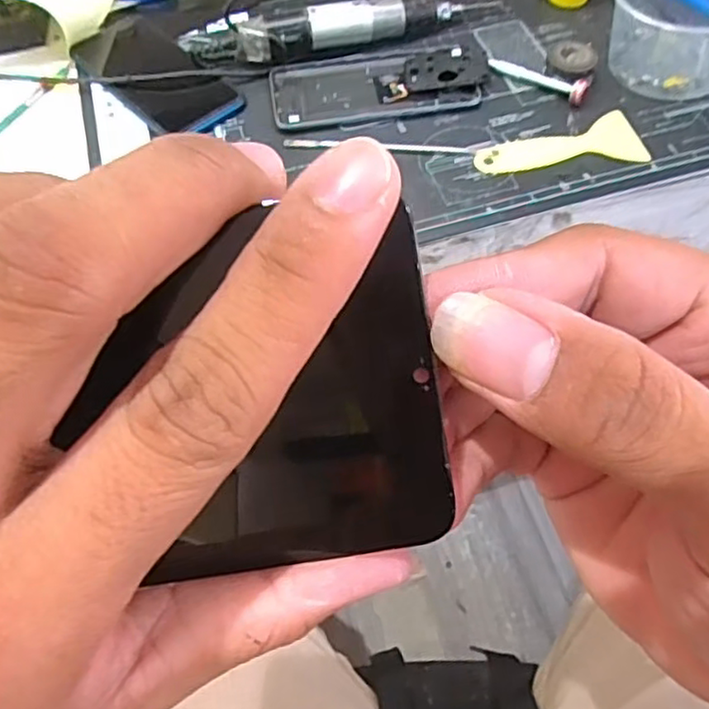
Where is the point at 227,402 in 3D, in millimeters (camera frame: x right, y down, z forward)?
(-19, 7, 98)

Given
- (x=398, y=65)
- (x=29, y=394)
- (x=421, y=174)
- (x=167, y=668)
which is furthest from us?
(x=398, y=65)

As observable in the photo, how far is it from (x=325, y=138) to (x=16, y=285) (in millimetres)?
447

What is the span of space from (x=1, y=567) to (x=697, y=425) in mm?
106

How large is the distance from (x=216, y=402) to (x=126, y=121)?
489 millimetres

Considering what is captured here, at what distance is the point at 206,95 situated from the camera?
51.4cm

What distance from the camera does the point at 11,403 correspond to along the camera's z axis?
0.083 m

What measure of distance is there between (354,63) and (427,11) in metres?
0.075

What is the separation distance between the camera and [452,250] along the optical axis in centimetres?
45.7

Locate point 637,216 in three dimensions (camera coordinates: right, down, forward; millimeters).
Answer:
(211, -102, 487)

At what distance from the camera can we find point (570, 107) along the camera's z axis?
1.656 feet

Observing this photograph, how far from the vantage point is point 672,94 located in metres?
0.509

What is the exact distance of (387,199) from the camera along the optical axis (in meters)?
0.104

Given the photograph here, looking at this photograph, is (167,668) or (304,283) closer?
(304,283)

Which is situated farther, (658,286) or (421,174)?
(421,174)

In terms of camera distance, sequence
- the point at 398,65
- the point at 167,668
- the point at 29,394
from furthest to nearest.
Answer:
the point at 398,65 → the point at 167,668 → the point at 29,394

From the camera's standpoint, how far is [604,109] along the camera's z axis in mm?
503

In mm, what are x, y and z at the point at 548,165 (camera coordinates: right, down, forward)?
(141, -137, 476)

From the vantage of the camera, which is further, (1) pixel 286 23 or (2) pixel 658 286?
(1) pixel 286 23

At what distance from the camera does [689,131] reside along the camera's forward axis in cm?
48.7

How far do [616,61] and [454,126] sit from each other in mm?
153

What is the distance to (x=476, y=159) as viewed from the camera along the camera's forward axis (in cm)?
48.0

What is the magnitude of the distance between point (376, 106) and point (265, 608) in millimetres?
463
